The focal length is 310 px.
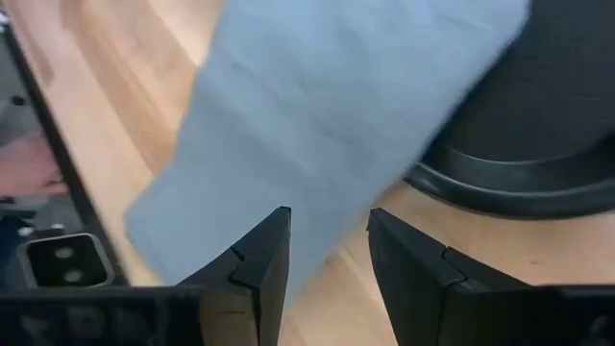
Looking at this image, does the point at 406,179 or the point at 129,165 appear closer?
the point at 406,179

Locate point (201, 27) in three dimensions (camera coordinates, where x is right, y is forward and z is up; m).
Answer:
(-0.072, 0.214, 0.100)

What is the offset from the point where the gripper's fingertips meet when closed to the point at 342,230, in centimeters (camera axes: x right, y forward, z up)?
(0.5, 2.7, -0.6)

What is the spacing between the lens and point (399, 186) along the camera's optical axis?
15.0 cm

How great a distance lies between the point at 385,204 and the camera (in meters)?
0.153

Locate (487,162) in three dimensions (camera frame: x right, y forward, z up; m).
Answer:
(0.077, 0.131, 0.004)

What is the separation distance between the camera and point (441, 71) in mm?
122

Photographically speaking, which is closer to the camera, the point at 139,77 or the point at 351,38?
the point at 351,38

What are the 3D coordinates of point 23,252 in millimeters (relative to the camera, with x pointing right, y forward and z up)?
(-172, 189, -48)

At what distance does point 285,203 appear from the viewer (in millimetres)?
149

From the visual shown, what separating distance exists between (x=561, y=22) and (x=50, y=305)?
17.8cm

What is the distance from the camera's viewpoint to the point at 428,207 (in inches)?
5.68

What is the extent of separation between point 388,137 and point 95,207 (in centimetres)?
23.9

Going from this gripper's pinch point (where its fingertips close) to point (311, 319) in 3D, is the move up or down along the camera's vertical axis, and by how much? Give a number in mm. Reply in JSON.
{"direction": "down", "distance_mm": 60}

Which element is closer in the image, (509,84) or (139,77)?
(509,84)

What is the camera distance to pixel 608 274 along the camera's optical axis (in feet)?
0.382

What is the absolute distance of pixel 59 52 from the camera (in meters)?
0.296

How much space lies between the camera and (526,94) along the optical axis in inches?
5.04

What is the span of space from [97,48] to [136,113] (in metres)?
0.087

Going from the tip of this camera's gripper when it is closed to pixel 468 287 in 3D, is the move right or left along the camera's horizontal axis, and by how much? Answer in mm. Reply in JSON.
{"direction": "right", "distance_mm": 20}

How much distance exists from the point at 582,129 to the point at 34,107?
0.424m

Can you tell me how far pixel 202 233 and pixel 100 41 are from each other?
8.22 inches

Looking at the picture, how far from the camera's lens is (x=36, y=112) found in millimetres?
303

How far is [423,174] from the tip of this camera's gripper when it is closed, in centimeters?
4.5

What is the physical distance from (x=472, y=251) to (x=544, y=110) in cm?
6.5
